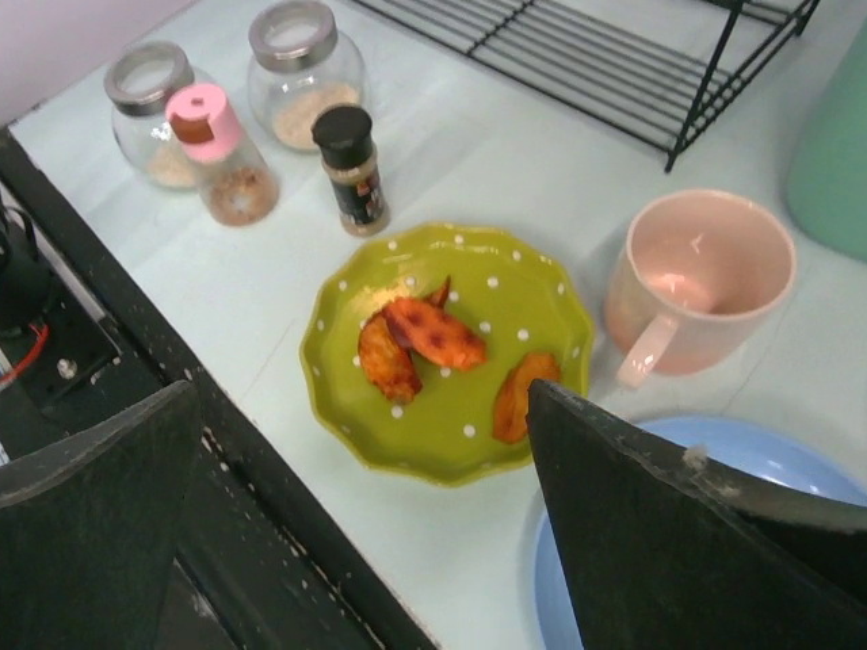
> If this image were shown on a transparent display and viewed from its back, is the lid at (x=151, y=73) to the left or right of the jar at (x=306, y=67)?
Right
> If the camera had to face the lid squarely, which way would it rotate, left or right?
Left
